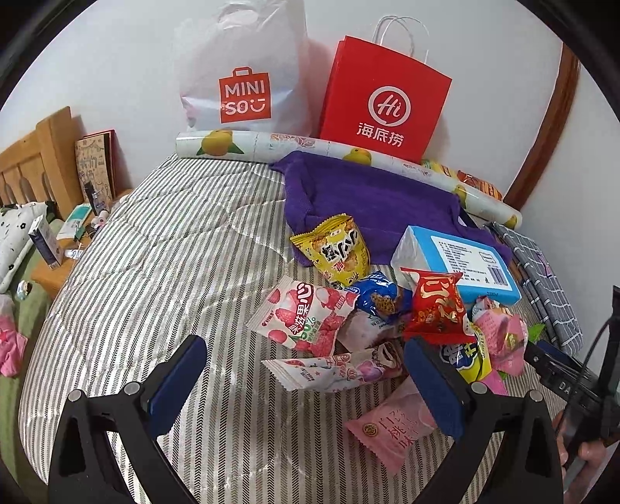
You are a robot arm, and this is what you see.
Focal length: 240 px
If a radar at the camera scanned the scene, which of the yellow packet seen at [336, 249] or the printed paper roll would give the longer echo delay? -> the printed paper roll
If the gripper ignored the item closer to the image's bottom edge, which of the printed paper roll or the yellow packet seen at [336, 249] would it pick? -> the printed paper roll
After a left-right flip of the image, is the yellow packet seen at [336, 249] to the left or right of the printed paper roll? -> left
